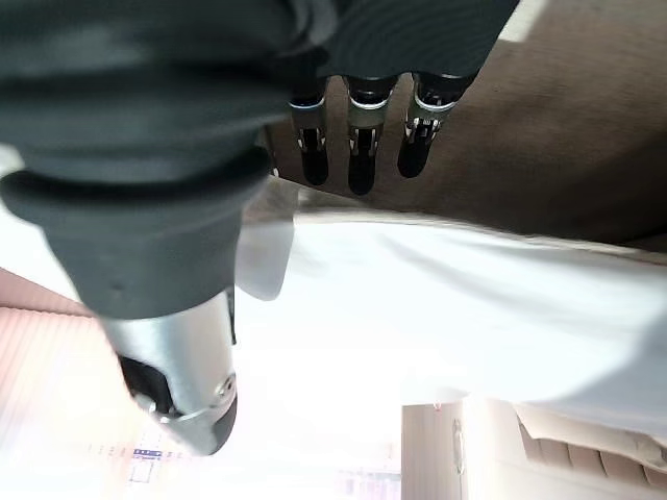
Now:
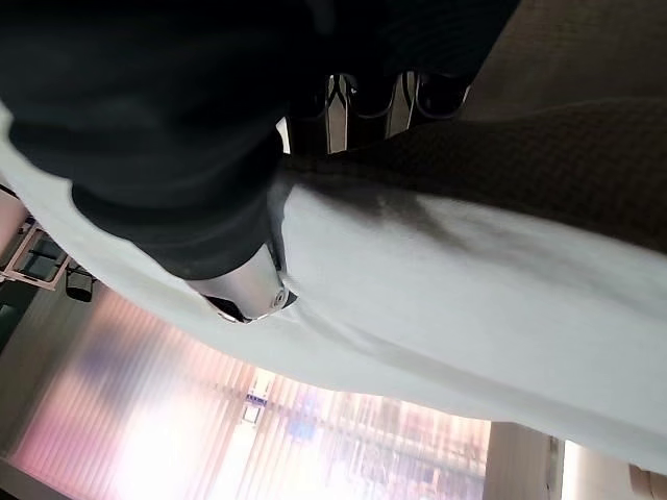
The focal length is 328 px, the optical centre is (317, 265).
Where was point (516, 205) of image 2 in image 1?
moved
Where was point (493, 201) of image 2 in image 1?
moved
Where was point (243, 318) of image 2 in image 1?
on the gripper
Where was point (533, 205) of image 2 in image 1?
moved
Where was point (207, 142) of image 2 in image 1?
on the gripper
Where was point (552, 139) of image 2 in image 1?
moved
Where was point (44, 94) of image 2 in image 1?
on the gripper
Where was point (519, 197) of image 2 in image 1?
moved
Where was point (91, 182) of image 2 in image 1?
on the gripper
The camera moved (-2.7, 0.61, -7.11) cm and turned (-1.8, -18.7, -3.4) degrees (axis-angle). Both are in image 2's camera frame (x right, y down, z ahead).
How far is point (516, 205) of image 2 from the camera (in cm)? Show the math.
Match in image 1: it moved, so can't triangulate
Estimated depth ≈ 6.9 cm
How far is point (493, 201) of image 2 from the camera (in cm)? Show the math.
Match in image 1: it moved, so can't triangulate
Estimated depth ≈ 7.0 cm
